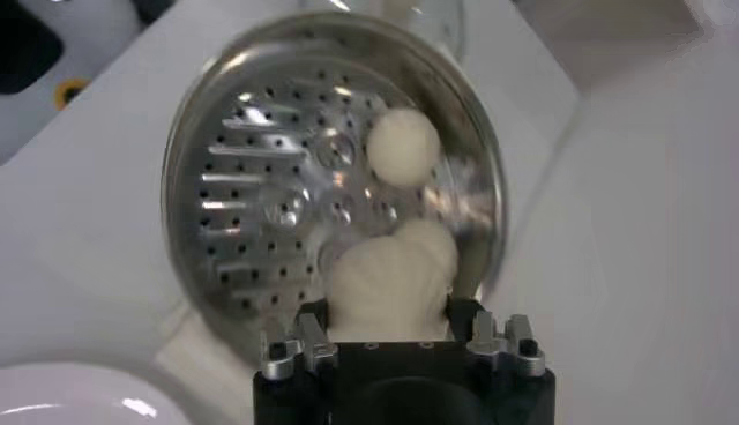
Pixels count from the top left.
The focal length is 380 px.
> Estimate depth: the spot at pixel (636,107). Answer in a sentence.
Along the camera's viewing axis, the spot at pixel (636,107) is 64.9 cm out.
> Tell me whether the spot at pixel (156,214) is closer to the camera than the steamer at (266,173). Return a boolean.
false
